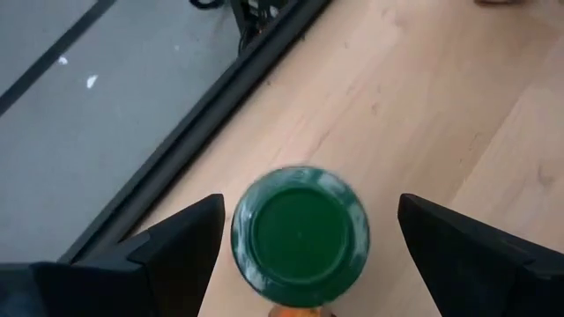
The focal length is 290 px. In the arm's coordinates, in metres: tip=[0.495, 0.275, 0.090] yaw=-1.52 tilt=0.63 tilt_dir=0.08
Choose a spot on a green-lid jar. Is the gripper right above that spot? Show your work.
Green-lid jar: at (300, 233)
Going straight down, the gripper lands at: (310, 211)
Error right in the image ≈ -0.004 m
Error up in the image ≈ -0.009 m
Image right, in the arm's axes = (cos(yaw), sin(yaw)) = (cos(-1.52), sin(-1.52)) = (0.051, -0.999)
Image up, in the arm's axes = (-sin(yaw), cos(yaw)) = (0.999, 0.051)
Move = error right × image right + error up × image up = -0.004 × (0.051, -0.999) + (-0.009) × (0.999, 0.051) = (-0.009, 0.004) m
Goal = tip + move = (0.495, 0.275) + (-0.009, 0.004) = (0.486, 0.279) m
Length of the move = √((-0.009)² + 0.004²) = 0.010 m
Lined up (within 0.02 m)? 0.010 < 0.02, so yes
